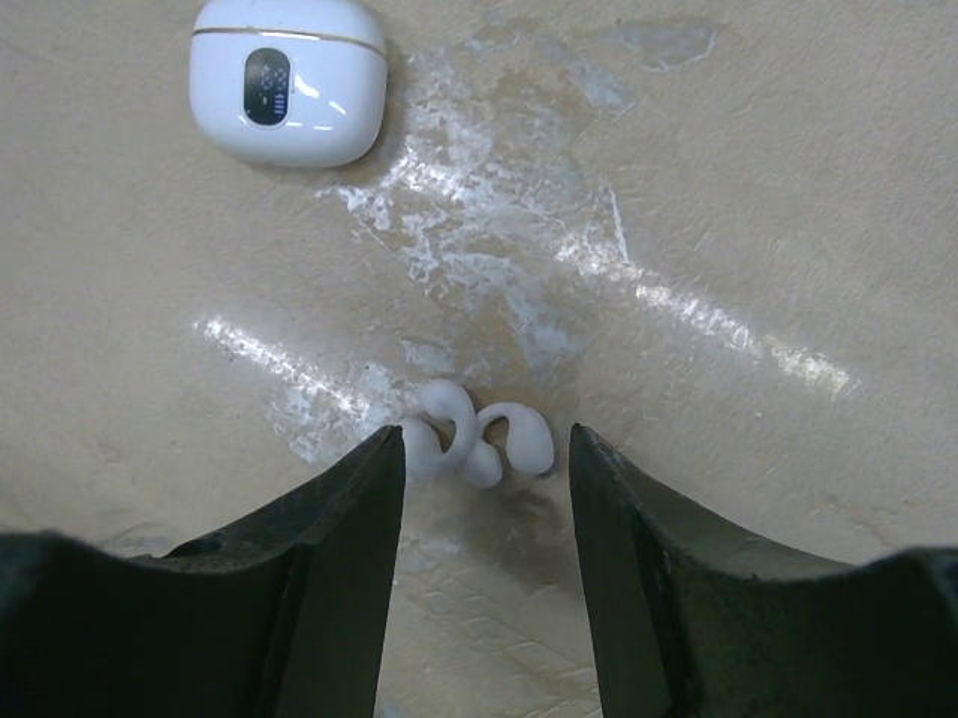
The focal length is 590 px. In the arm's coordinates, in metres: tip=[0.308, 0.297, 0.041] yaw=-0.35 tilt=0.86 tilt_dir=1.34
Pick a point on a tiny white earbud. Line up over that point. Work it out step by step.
Tiny white earbud: at (443, 400)
Spot straight below the gripper: (495, 428)
Offset right in the picture ≈ -0.015 m
Offset up in the picture ≈ 0.008 m
Picture right, in the arm's axes = (cos(yaw), sin(yaw)) = (cos(-0.35), sin(-0.35)) = (0.939, -0.343)
Picture up, in the arm's axes = (-sin(yaw), cos(yaw)) = (0.343, 0.939)
Move = offset right · picture right + offset up · picture up = -0.015 · (0.939, -0.343) + 0.008 · (0.343, 0.939) = (-0.011, 0.013) m
New position = tip + move = (0.308, 0.297) + (-0.011, 0.013) = (0.297, 0.310) m
Length of the move = √((-0.011)² + 0.013²) = 0.017 m
Lined up to begin with (within 0.02 m)? 0.017 < 0.02, so yes
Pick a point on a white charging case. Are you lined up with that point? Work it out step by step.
White charging case: at (288, 74)
Spot straight below the gripper: (495, 428)
Offset right in the picture ≈ -0.051 m
Offset up in the picture ≈ 0.093 m
Picture right, in the arm's axes = (cos(yaw), sin(yaw)) = (cos(-0.35), sin(-0.35)) = (0.939, -0.343)
Picture up, in the arm's axes = (-sin(yaw), cos(yaw)) = (0.343, 0.939)
Move = offset right · picture right + offset up · picture up = -0.051 · (0.939, -0.343) + 0.093 · (0.343, 0.939) = (-0.016, 0.105) m
New position = tip + move = (0.308, 0.297) + (-0.016, 0.105) = (0.292, 0.402) m
Length of the move = √((-0.016)² + 0.105²) = 0.106 m
Lined up (within 0.02 m)? 0.106 ≥ 0.02, so no
